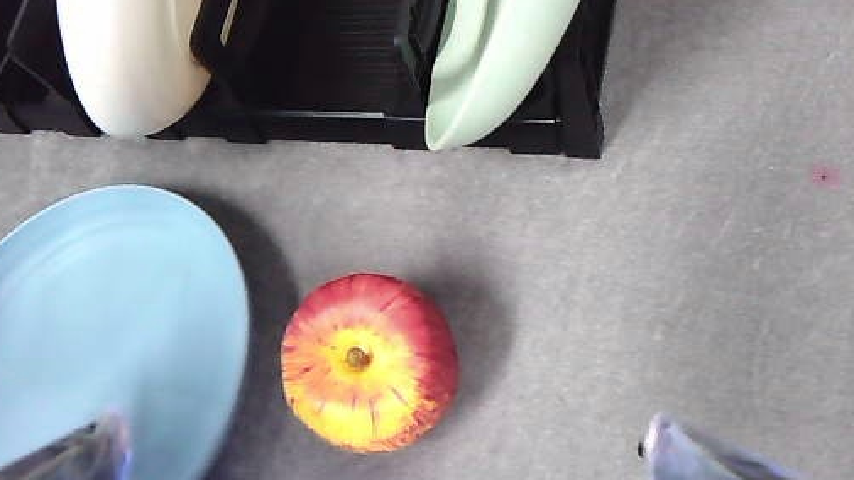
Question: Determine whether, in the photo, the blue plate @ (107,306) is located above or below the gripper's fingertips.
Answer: Above.

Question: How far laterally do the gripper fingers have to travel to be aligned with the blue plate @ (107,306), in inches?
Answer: 6.1 in left.

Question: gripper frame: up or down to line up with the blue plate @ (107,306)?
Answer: Down.

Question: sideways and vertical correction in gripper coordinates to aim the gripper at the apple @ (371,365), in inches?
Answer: 0.3 in left, 2.3 in down.

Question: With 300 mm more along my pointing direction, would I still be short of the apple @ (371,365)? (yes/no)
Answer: No.

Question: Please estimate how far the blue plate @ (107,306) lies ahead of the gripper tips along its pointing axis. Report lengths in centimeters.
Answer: 26.8 cm.

